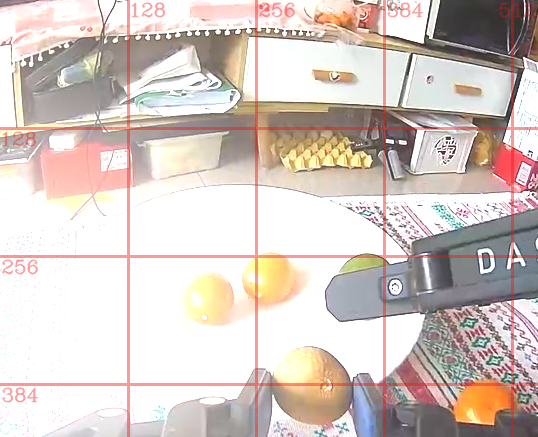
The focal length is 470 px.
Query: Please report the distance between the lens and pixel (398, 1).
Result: Somewhere near 124.6 cm.
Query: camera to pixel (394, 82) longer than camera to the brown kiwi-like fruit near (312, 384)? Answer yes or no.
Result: yes
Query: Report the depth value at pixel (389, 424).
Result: Estimated at 9.7 cm.
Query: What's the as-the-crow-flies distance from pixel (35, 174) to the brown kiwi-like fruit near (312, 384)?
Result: I get 111.2 cm.
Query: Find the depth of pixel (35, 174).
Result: 105.9 cm.
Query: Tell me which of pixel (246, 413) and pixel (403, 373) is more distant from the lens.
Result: I think pixel (403, 373).
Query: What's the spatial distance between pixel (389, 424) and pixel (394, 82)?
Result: They're about 127.5 cm apart.
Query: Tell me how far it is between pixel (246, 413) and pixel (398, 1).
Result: 139.1 cm or so.
